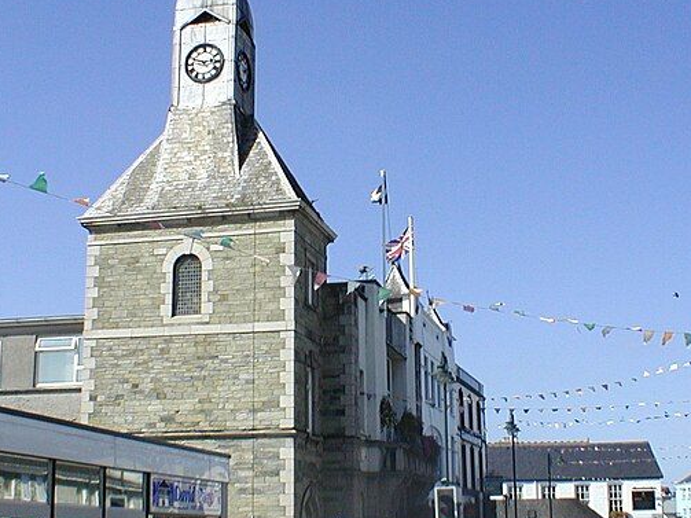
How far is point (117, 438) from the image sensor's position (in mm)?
21280

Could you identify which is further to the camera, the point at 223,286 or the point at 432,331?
the point at 432,331

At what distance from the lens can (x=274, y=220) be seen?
34746mm

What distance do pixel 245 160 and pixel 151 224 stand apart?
3.74 meters

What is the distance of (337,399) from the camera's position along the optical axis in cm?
3691

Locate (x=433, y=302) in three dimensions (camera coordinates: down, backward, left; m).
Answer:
(1.08, -28.51, -2.16)

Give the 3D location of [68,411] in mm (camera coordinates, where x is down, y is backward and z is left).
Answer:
(4872, -37001, 8867)

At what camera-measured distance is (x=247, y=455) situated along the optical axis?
33189 millimetres

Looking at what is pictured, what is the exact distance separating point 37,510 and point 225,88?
69.2 ft

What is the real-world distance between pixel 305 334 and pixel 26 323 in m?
9.76

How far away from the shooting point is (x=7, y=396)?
3788 cm

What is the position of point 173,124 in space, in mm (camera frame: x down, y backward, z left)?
(-4354, -37682, 5557)

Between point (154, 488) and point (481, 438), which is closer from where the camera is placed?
point (154, 488)

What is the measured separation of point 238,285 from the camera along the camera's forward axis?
34.4 m

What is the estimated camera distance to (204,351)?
3409 centimetres

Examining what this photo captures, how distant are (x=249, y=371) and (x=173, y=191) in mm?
6431

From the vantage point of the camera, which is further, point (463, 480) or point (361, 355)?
point (463, 480)

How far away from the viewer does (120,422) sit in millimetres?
34226

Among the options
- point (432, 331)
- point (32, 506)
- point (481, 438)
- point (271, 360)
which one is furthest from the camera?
point (481, 438)

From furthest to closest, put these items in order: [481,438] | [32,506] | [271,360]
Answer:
1. [481,438]
2. [271,360]
3. [32,506]

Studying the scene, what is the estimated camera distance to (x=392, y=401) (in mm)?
44116

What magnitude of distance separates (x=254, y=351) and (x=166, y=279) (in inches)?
141

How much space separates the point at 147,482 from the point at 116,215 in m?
14.5
